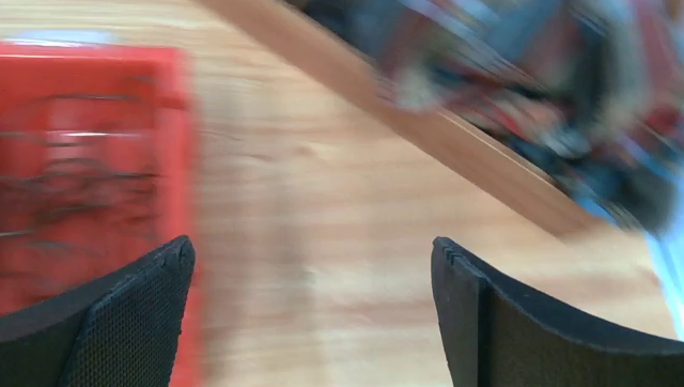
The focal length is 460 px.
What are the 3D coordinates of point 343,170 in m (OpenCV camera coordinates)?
(0.001, -0.016, 0.325)

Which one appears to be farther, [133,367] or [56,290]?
[56,290]

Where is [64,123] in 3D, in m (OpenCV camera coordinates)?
(-0.168, -0.043, 0.273)

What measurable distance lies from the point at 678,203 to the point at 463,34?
0.177m

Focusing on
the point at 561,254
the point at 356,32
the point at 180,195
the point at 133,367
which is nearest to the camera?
the point at 133,367

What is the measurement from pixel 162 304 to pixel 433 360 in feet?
0.719

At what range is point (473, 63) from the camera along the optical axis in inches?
10.14

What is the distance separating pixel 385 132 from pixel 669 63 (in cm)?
17.4

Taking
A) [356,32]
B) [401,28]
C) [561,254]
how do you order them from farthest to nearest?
[561,254] → [356,32] → [401,28]

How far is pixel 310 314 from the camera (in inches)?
11.34

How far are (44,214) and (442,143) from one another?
260 mm

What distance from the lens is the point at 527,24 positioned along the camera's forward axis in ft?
0.769

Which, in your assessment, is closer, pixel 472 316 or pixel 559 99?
pixel 472 316

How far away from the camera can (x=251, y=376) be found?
0.269 metres

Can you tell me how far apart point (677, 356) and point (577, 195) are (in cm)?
27.2

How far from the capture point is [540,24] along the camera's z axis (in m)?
0.235

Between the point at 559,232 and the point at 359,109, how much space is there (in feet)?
0.563

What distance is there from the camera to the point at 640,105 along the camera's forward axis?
0.786 ft

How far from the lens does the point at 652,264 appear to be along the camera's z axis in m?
0.358

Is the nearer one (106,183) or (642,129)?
(642,129)

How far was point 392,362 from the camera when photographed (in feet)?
0.949

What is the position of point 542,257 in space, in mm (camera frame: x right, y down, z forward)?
(146, 46, 338)

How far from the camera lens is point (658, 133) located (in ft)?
0.828
